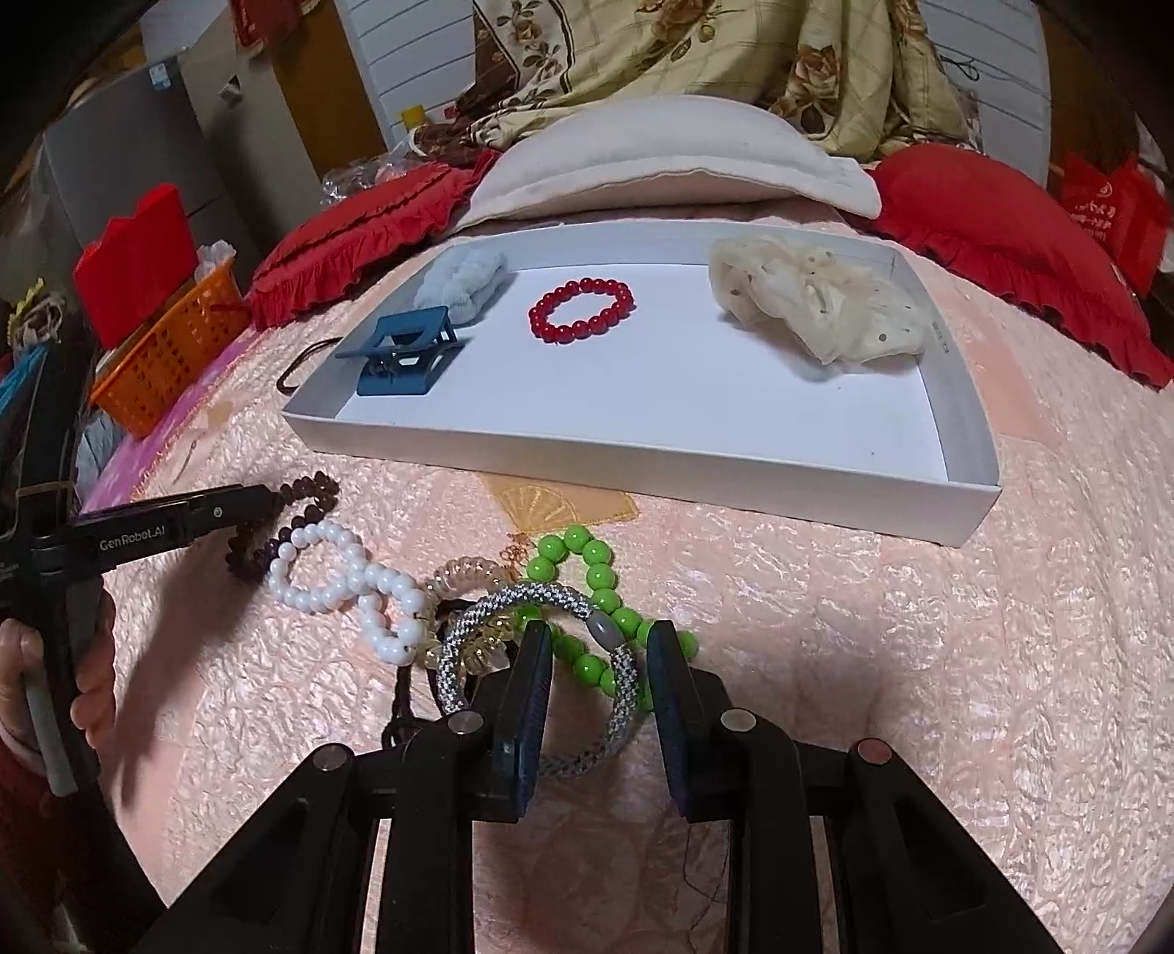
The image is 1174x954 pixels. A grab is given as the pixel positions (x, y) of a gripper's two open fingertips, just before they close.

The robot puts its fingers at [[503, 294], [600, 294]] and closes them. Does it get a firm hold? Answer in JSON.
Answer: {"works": false, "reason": "finger_hits_object"}

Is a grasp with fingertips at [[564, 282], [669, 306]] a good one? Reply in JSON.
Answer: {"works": false, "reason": "slips"}

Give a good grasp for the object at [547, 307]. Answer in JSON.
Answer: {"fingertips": [[514, 330], [652, 299]]}

